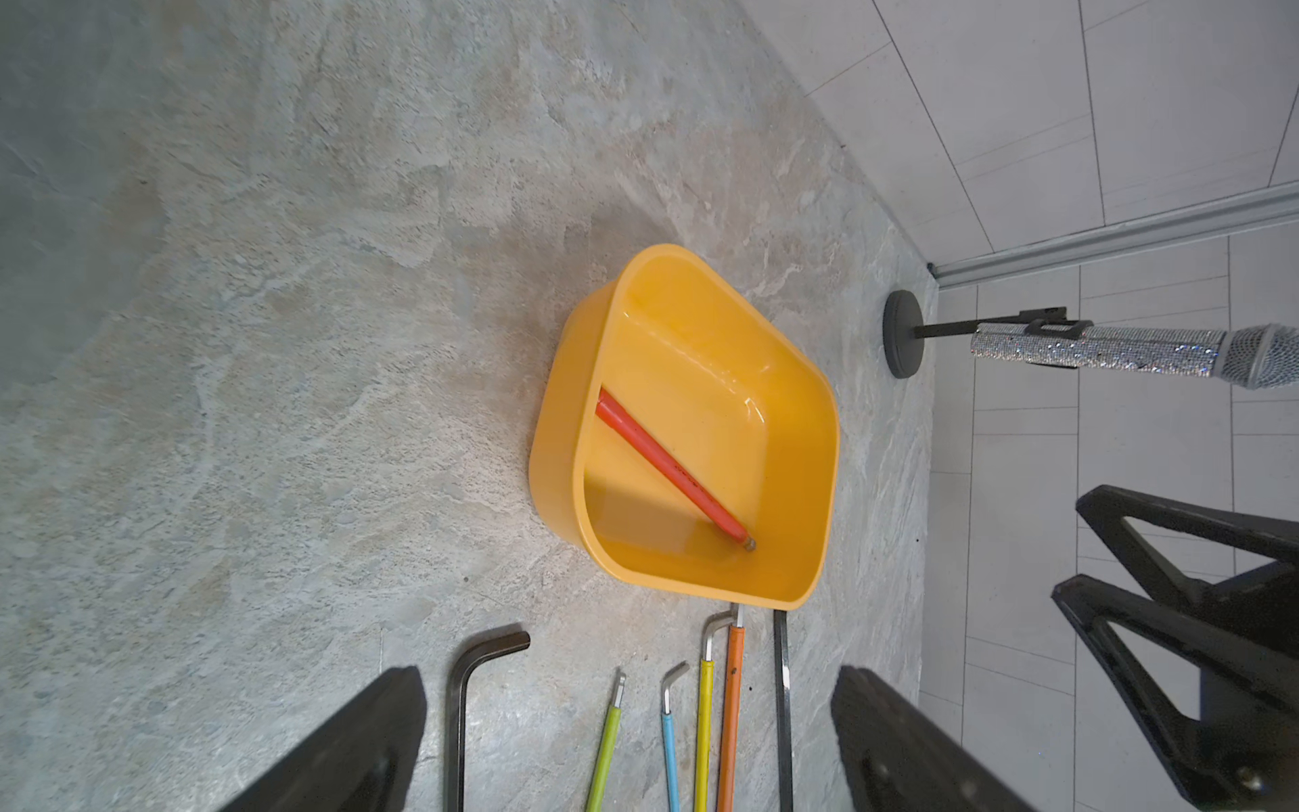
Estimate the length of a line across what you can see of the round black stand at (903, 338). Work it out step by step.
Actual size: about 11.0 cm
Endpoints: (903, 290), (903, 377)
Size in the image = 377 - 290 = 87 px
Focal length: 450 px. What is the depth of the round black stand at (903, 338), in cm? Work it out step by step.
Distance = focal length * actual size / size in the image = 450 * 11.0 / 87 = 56.9 cm
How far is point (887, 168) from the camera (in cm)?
55.6
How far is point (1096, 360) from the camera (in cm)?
44.3
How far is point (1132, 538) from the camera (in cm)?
19.1
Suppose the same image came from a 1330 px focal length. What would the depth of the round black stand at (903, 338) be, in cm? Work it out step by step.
Distance = focal length * actual size / size in the image = 1330 * 11.0 / 87 = 168.2 cm
